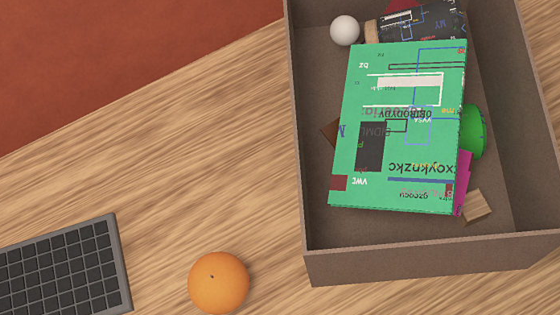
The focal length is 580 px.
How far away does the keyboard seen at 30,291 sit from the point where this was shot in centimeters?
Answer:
72.3 cm.
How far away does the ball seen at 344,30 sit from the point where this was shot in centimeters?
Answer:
74.4 cm.
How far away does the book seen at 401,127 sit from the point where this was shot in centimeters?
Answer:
60.9 cm.
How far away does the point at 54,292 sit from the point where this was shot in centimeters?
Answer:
71.9 cm.
